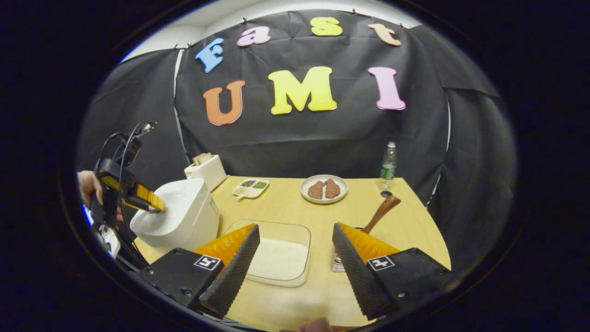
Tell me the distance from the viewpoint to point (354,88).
Maybe 62.4 centimetres.
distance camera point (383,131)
I'd say 66.6 centimetres.
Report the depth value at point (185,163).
Around 80.8 centimetres.
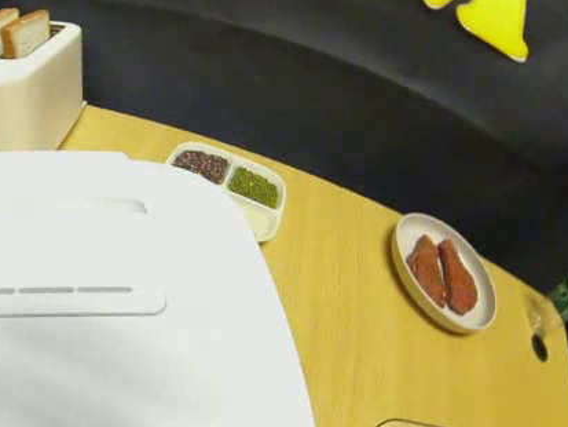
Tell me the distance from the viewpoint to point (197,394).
Maybe 15.8 centimetres.
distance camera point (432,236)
I'd say 64.3 centimetres.
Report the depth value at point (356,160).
Around 74.1 centimetres.
